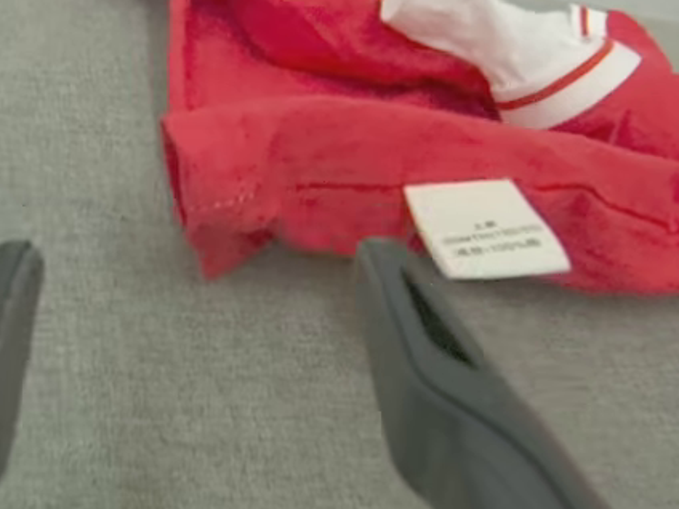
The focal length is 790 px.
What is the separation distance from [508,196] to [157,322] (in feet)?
0.27

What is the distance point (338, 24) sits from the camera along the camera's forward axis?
10.27 inches

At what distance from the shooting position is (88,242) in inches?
7.31

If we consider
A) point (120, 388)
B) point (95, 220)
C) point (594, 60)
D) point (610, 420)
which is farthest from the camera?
point (594, 60)

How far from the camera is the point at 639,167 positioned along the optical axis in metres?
0.24

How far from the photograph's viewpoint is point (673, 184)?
25.6 cm

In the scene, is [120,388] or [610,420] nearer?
[120,388]

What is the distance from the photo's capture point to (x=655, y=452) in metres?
0.22

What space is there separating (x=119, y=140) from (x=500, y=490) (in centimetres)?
16.7

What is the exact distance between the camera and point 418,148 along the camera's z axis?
7.49 inches

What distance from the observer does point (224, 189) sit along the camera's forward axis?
0.525 ft

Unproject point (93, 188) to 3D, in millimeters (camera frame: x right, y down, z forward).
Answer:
(-63, -17, 198)

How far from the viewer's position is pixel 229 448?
168 millimetres

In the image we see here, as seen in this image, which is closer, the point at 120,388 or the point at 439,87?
the point at 120,388

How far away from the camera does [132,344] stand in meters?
0.17

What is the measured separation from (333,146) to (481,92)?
11.1cm

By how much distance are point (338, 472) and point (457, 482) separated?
10.1cm

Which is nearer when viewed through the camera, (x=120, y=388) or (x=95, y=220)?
(x=120, y=388)

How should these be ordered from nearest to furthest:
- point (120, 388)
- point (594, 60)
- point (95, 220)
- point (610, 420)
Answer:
1. point (120, 388)
2. point (95, 220)
3. point (610, 420)
4. point (594, 60)

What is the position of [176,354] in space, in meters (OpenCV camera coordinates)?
(-0.036, 0.022, 0.176)

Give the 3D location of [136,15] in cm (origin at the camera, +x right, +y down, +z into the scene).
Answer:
(-7.1, -8.5, 26.7)

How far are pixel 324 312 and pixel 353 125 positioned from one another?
4.8 cm
